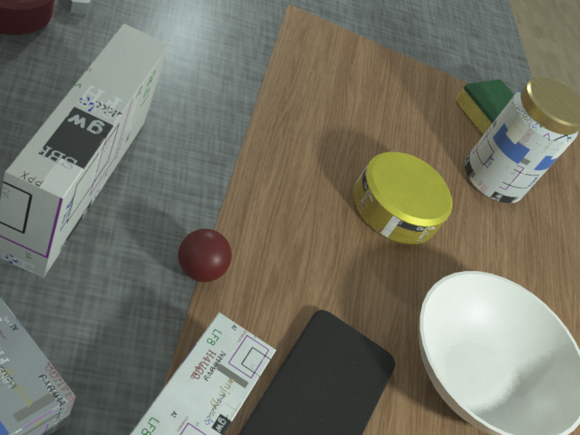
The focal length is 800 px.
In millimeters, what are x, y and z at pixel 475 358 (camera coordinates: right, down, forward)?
(151, 115, 652)

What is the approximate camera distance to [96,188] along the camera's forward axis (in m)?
0.60

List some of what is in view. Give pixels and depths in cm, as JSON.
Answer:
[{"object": "bowl", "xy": [499, 356], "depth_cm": 66.3}, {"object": "box", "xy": [77, 150], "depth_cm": 52.2}]

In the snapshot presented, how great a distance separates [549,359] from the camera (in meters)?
0.66

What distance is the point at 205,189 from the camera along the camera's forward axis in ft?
2.18

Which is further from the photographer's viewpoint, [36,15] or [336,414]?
[36,15]

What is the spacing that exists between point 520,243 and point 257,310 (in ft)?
0.97

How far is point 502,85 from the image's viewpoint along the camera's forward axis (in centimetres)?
88.7

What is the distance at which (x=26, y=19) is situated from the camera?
26.97 inches

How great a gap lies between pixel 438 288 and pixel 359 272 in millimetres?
70

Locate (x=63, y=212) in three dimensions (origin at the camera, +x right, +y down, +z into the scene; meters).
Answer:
(-0.146, -0.003, 0.517)

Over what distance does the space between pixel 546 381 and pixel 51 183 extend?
1.360 ft

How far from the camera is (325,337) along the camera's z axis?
604 mm

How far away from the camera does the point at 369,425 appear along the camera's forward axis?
0.58 m

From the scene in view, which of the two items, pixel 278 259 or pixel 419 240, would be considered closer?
pixel 278 259

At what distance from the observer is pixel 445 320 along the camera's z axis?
65.5 cm

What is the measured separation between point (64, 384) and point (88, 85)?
0.21 meters
